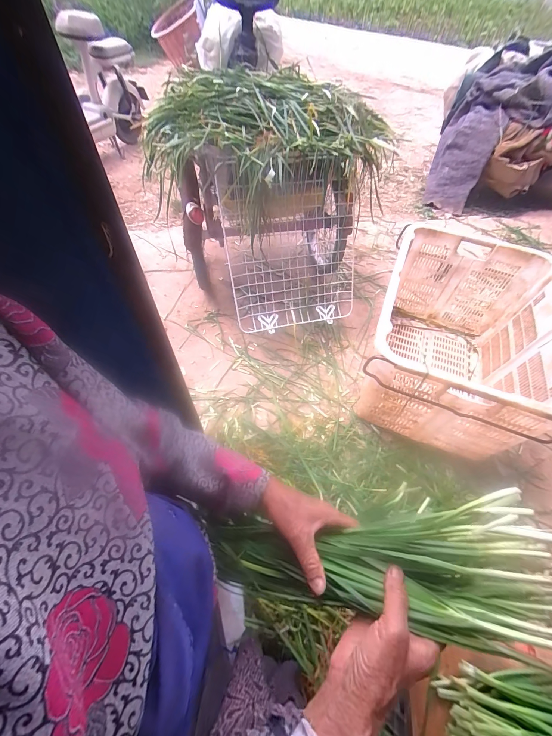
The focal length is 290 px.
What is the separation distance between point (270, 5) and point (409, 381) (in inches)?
48.06

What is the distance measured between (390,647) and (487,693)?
0.32 m

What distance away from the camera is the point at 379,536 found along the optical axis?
347 millimetres

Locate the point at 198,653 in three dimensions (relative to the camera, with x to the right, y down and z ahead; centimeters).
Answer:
(-7.7, 28.5, 29.0)

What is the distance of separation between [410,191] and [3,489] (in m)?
2.86

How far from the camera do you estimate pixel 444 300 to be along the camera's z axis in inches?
49.46

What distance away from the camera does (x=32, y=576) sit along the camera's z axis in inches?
6.68

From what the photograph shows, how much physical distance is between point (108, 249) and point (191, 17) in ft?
6.33

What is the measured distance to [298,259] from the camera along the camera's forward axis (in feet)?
3.27

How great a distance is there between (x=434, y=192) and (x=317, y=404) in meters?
1.99

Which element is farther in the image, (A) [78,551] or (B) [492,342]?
(B) [492,342]

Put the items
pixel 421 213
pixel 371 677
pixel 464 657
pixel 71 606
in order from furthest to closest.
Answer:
1. pixel 421 213
2. pixel 464 657
3. pixel 371 677
4. pixel 71 606

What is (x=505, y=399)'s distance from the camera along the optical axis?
2.052 ft

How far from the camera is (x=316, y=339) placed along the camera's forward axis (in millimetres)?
1200

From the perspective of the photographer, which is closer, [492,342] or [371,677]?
[371,677]

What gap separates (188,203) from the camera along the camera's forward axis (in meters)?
0.92

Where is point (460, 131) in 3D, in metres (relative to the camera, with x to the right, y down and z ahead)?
(1.224, -1.569, 1.933)

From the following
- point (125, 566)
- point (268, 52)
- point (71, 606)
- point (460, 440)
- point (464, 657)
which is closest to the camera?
point (71, 606)

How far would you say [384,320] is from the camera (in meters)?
0.75

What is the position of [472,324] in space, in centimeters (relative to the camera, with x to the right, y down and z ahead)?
(84.6, -18.9, 125.2)

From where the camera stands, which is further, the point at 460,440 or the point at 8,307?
the point at 460,440

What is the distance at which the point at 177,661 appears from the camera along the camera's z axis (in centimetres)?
26.3

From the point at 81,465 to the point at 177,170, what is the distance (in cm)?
89.4
